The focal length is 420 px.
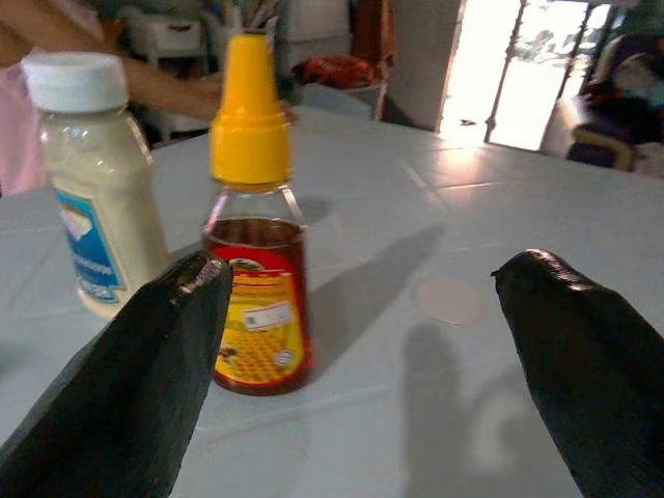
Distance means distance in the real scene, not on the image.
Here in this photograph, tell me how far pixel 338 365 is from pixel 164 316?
0.580 feet

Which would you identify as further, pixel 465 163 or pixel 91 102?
pixel 465 163

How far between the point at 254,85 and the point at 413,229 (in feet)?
0.812

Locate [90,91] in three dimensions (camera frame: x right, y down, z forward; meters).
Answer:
(-0.105, -0.066, 0.181)

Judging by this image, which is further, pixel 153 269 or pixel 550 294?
pixel 153 269

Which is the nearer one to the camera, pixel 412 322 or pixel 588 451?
pixel 588 451

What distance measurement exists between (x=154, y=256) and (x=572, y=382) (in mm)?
204

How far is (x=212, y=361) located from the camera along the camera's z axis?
9.0 centimetres

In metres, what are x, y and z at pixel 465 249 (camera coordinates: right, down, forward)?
(0.110, 0.004, 0.350)

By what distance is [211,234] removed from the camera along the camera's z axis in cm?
17.4

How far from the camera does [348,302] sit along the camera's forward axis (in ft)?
0.914

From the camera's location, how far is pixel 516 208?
1.419 feet

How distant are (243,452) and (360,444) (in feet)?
0.174

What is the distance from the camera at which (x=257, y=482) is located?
6.90 inches

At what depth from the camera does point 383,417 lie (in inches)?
8.10

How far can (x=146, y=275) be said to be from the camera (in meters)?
0.224

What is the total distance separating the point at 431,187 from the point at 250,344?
1.086ft

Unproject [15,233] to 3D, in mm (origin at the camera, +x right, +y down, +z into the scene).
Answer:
(-241, -8, 317)

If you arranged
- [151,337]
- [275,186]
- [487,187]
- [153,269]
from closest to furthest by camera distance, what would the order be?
1. [151,337]
2. [275,186]
3. [153,269]
4. [487,187]

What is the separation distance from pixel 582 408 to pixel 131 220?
20.0 cm

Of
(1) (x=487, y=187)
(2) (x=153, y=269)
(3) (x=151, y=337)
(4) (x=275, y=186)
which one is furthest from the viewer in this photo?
(1) (x=487, y=187)

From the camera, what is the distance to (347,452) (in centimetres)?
18.9

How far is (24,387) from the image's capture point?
208 mm
